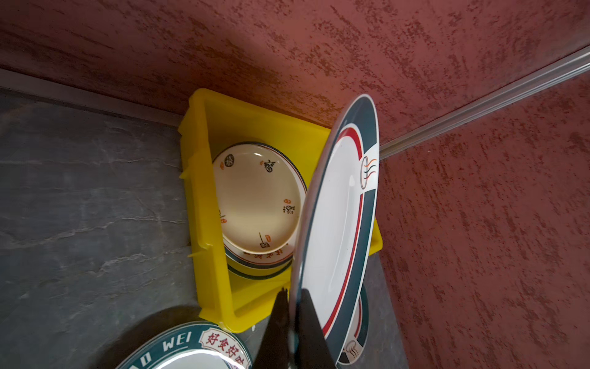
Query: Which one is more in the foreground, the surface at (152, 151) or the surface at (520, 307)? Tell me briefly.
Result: Closer: the surface at (152, 151)
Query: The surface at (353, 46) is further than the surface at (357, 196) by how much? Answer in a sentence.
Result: The surface at (353, 46) is 66 mm farther back.
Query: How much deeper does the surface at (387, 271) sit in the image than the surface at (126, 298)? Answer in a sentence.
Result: The surface at (387, 271) is farther by 462 mm.
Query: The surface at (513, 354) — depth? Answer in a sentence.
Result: The camera is 479 mm from the surface at (513, 354).
